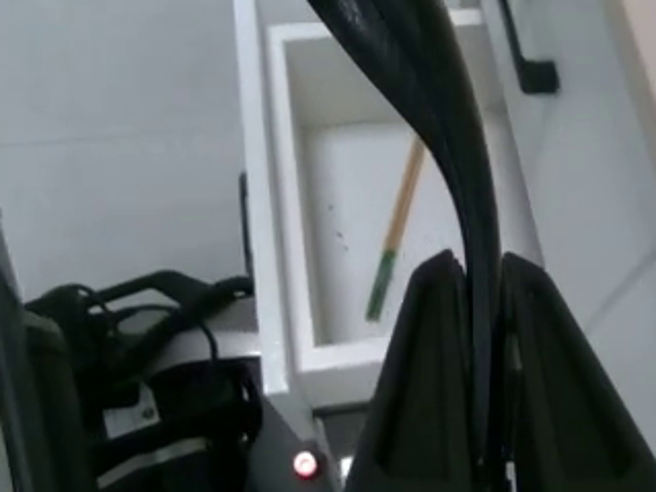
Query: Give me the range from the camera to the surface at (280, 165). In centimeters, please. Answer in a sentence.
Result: Measured from the camera, the surface at (280, 165) is 57.3 centimeters away.
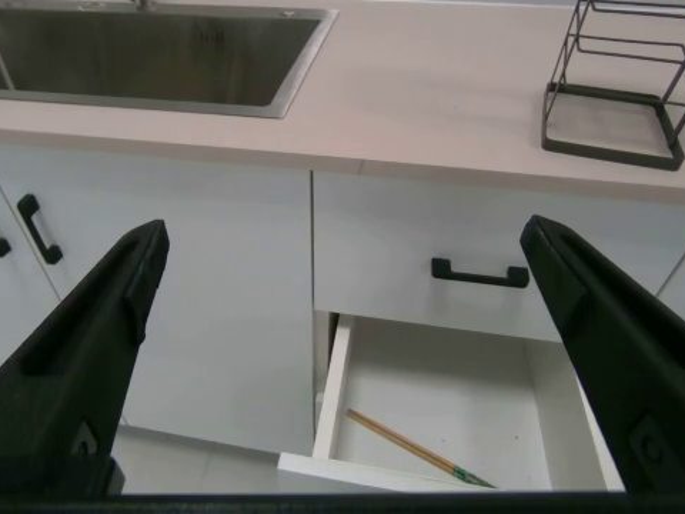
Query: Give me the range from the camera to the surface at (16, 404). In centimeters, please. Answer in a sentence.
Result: Measured from the camera, the surface at (16, 404) is 6.8 centimeters away.
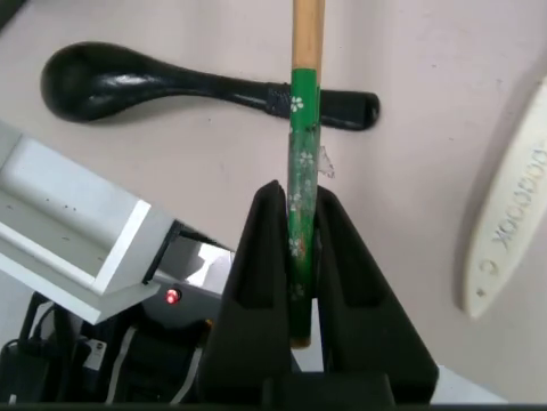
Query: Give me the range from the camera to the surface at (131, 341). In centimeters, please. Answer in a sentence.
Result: Measured from the camera, the surface at (131, 341) is 76.6 centimeters away.
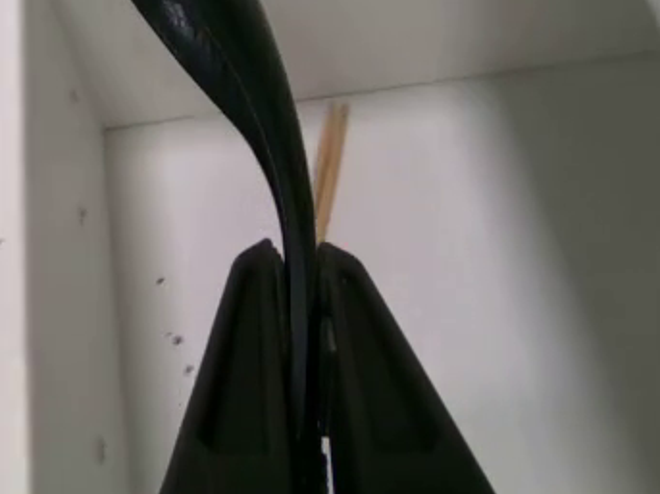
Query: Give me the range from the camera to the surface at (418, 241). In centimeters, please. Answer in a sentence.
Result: Measured from the camera, the surface at (418, 241) is 32.4 centimeters away.
